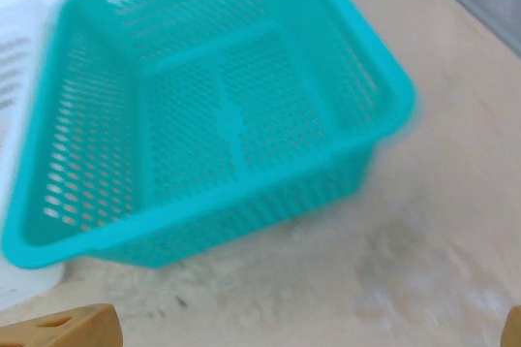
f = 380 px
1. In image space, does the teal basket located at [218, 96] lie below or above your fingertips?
above
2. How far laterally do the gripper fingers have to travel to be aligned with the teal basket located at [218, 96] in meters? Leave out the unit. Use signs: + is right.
-0.102
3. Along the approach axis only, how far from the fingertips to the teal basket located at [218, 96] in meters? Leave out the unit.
0.343
